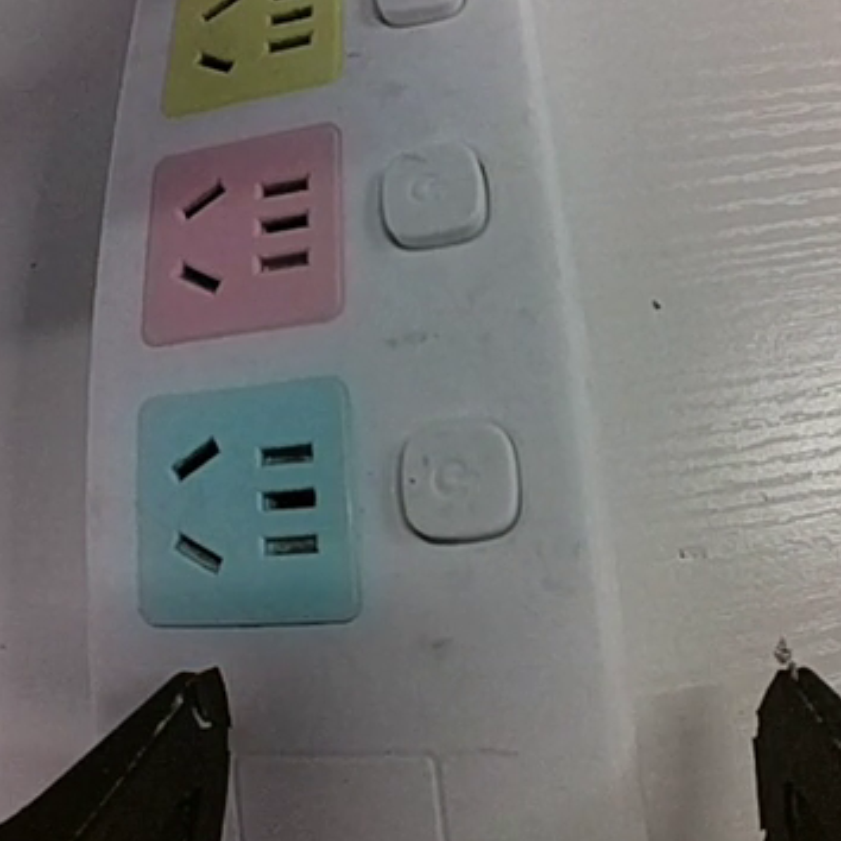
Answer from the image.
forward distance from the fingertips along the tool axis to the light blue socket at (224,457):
28 millimeters
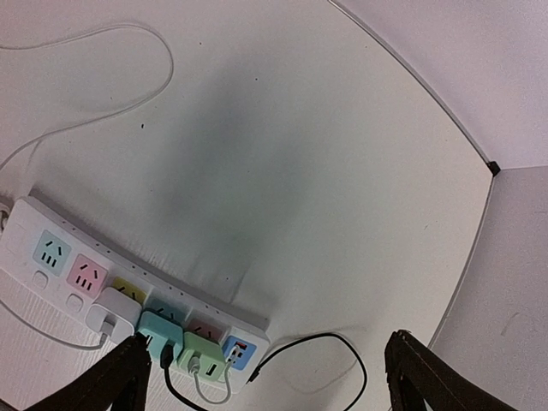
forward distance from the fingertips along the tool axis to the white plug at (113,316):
82 millimeters
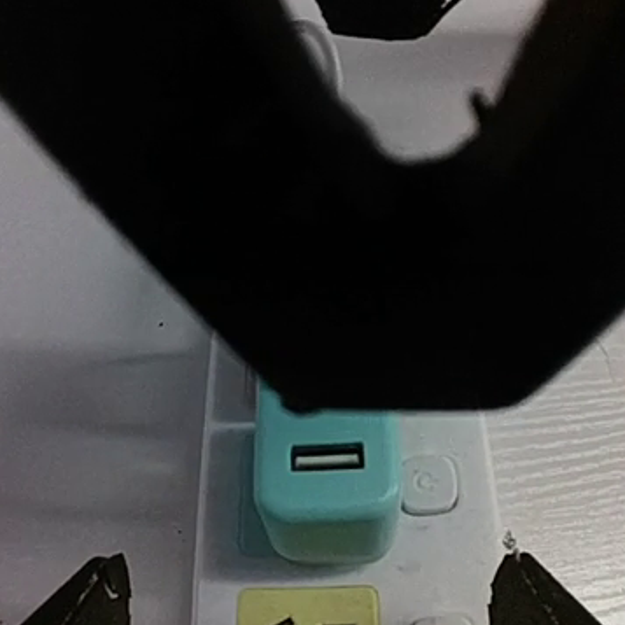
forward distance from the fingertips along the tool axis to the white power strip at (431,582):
24 millimeters
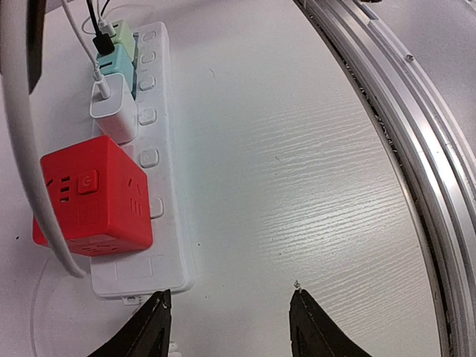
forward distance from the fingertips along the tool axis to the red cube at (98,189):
44 millimeters
